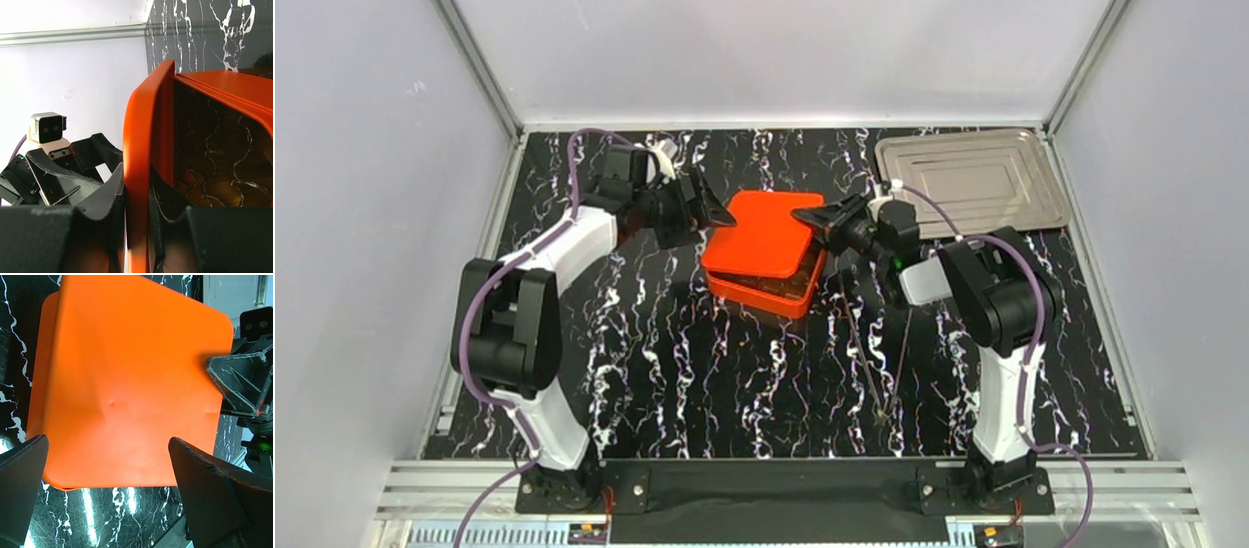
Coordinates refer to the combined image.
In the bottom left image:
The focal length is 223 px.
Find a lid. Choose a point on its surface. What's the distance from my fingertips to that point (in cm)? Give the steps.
Where the fingertips would meet: at (108, 442), depth ≈ 14.9 cm
Lid: at (127, 383), depth ≈ 18.9 cm
Ahead = object depth − fingertip depth = 18.9 − 14.9 = 4.0 cm
Right of the fingertips ≈ 1.6 cm
Down from the fingertips ≈ -4.5 cm
Straight-line distance = √(ahead² + right² + down²) = √(4.0² + 1.6² + (-4.5)²) = 6.2 cm
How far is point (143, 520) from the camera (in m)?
0.41
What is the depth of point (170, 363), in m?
0.20
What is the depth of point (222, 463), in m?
0.10
